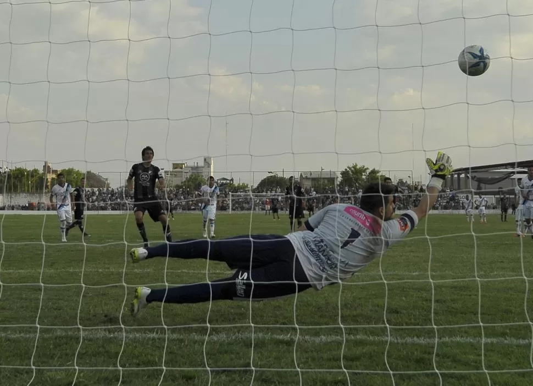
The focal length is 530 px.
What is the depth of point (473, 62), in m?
4.223
